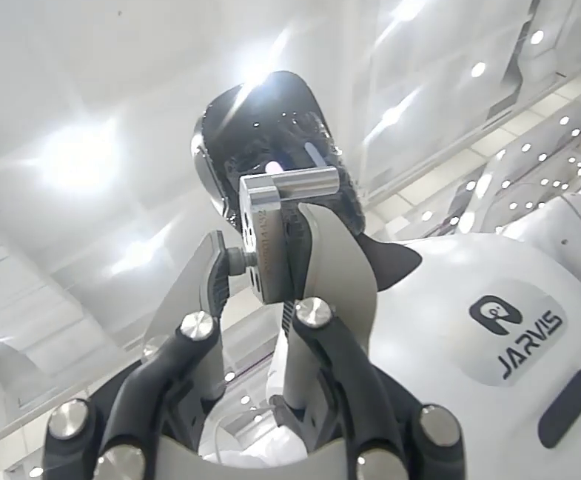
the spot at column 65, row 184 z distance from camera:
298 centimeters
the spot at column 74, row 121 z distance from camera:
271 centimeters
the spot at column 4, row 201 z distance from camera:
278 centimeters
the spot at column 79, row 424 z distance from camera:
6 centimeters
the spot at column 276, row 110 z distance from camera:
38 centimeters
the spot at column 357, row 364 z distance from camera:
8 centimeters
